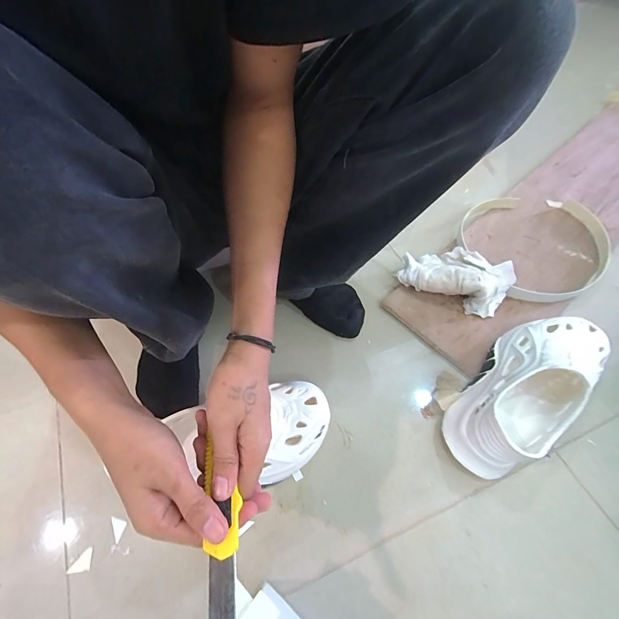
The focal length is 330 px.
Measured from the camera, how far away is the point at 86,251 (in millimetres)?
170

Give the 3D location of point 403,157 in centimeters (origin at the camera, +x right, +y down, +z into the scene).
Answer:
(7.2, -11.9, 27.0)

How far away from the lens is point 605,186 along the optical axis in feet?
2.41

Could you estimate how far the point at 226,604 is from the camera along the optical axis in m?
0.20

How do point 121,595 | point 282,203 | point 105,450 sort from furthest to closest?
point 121,595
point 282,203
point 105,450

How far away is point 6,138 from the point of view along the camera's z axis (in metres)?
0.12

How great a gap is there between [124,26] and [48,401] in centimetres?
47.8

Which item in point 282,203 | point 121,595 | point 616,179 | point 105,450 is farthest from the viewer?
point 616,179

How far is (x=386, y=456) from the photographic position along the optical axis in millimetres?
424

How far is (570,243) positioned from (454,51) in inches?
22.02

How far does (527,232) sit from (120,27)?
27.09 inches

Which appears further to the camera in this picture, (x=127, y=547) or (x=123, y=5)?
(x=127, y=547)

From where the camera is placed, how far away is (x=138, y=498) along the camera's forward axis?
0.21 meters

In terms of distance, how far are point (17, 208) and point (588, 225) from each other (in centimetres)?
81.7

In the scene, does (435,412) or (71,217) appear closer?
(71,217)

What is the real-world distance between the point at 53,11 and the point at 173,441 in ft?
0.82

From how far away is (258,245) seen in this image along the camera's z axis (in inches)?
11.04

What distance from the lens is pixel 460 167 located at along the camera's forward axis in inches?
10.93

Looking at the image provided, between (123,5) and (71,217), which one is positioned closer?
(71,217)

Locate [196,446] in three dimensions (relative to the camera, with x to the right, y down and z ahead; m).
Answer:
(-0.097, 0.117, 0.266)

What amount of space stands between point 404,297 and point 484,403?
208 millimetres

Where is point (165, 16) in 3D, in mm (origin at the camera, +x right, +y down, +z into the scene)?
(-83, -166, 191)

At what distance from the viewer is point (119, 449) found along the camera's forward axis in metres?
0.22
